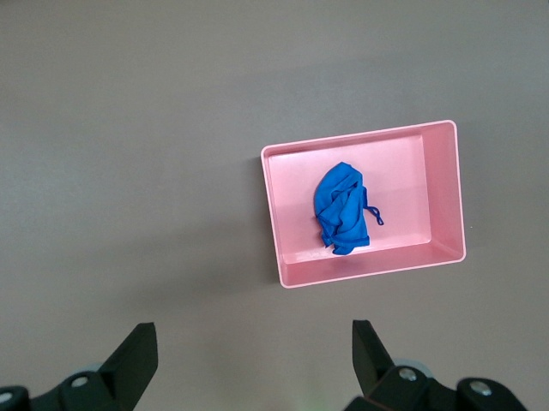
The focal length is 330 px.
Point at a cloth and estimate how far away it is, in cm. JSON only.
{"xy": [341, 194], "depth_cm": 59.9}
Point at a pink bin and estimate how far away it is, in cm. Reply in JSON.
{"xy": [408, 164], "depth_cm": 63.3}
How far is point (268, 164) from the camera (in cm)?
62.2
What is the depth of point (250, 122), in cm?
61.1
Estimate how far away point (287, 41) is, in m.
0.59
